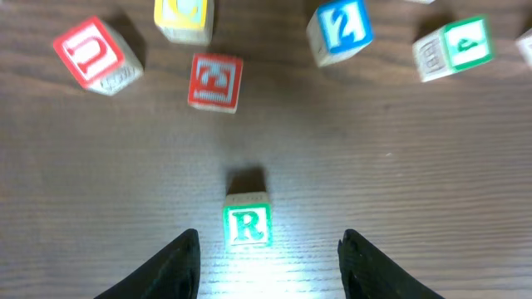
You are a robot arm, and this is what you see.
On the screen, to get to the red block at (217, 69), which vertical direction does the yellow block at (170, 17) need to take? Down
Is it true that advancing the gripper 2.4 inches would make its fingertips overshoot the red block at (217, 69)? Write 1 for yes and 0 for no. 0
Say the gripper slides left. Does it end up farther from the yellow block at (170, 17)? Write 1 for yes and 0 for no. 0
In this frame, does nudging the gripper right put more distance between it and the red block at (217, 69)? Write 1 for yes and 0 for no. 1
